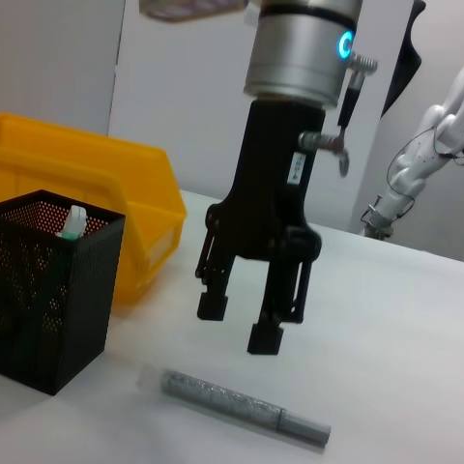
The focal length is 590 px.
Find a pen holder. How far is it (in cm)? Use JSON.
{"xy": [43, 285], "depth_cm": 36.4}
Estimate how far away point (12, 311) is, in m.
0.38
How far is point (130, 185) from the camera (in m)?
0.60
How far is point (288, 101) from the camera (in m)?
0.33
